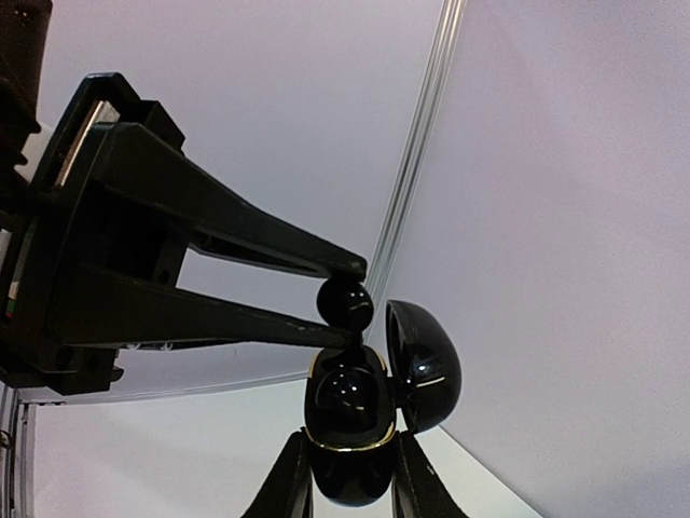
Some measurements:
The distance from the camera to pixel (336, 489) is 8 centimeters.
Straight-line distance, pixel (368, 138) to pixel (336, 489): 64 centimeters.
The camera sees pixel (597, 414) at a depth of 43 centimeters.
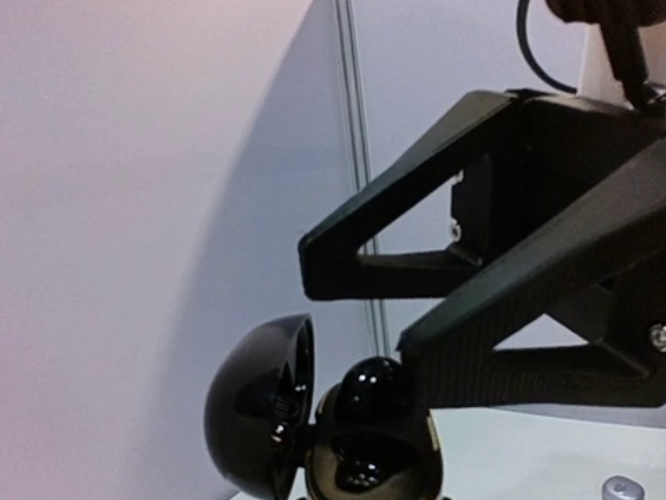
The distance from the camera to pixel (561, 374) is 9 centimeters.
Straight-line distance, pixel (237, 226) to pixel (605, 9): 65 centimeters.
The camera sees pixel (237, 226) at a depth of 71 centimeters.
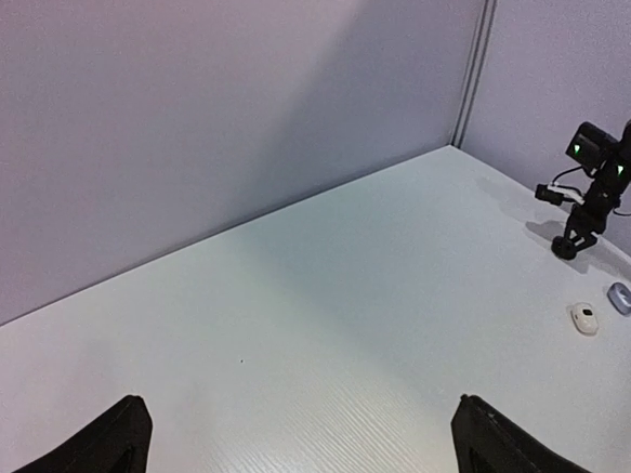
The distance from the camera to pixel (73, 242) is 39 centimeters.
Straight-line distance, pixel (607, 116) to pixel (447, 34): 40 centimeters.
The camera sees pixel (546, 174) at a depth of 77 centimeters.
